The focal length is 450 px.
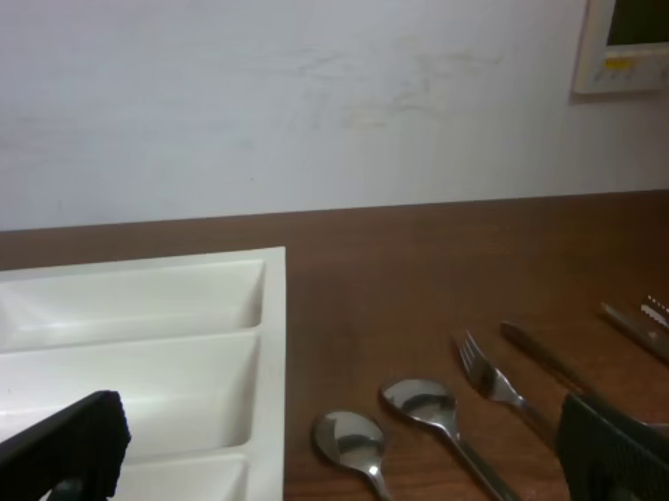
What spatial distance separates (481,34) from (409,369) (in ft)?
1.323

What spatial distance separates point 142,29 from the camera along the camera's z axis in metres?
0.507

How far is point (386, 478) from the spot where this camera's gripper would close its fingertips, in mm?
205

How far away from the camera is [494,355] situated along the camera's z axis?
1.176 ft

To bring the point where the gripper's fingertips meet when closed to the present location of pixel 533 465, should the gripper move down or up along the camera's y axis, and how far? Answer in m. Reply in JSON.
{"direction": "down", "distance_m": 0.096}

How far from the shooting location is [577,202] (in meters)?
0.608

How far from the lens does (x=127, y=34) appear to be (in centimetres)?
50.8

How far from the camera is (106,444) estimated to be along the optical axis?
8.8 centimetres

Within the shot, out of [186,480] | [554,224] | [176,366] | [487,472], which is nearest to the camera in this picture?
[186,480]

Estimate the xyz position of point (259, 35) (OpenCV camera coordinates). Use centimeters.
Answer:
(-8.5, -24.7, 51.6)

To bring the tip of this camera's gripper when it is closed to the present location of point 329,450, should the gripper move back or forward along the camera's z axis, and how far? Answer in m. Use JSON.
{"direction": "forward", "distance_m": 0.191}

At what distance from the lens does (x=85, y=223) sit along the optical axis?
24.37 inches

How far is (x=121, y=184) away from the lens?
593 millimetres

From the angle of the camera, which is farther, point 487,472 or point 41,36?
point 41,36

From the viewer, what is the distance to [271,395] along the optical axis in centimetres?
26.4

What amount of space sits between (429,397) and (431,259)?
0.676 ft

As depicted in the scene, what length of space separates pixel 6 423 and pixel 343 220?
0.402 metres

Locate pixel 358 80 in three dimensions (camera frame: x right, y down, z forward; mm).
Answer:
(30, -206, 544)

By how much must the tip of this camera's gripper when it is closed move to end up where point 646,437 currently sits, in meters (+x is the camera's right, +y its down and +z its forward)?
(0.049, -0.005, -0.024)

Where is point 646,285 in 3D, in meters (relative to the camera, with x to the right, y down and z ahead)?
(0.300, 0.034, 0.431)

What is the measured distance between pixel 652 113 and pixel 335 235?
17.36 inches

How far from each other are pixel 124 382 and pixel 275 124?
356mm

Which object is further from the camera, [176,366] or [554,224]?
[554,224]

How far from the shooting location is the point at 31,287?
1.313 feet

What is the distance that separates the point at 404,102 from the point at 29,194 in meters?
0.503

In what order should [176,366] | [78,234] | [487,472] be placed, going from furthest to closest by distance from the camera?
[78,234], [176,366], [487,472]

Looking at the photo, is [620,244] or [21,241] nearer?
[620,244]
